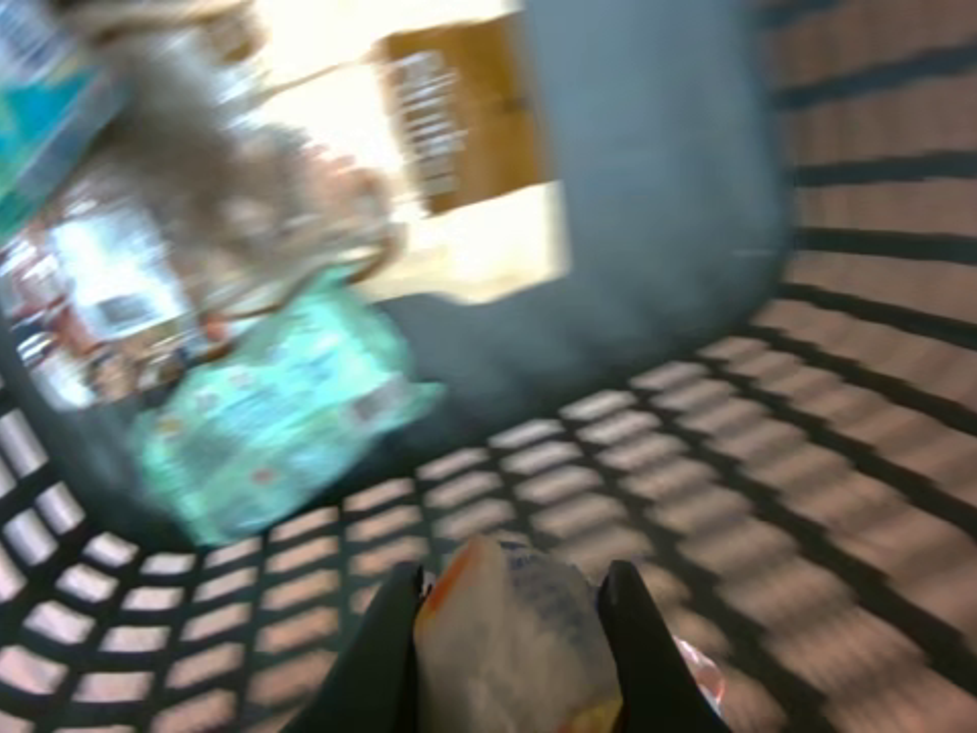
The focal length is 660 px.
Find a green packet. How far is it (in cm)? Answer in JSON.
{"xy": [275, 416], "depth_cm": 28.2}
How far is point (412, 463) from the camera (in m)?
0.32
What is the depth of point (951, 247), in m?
0.24
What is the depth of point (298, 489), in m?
0.30
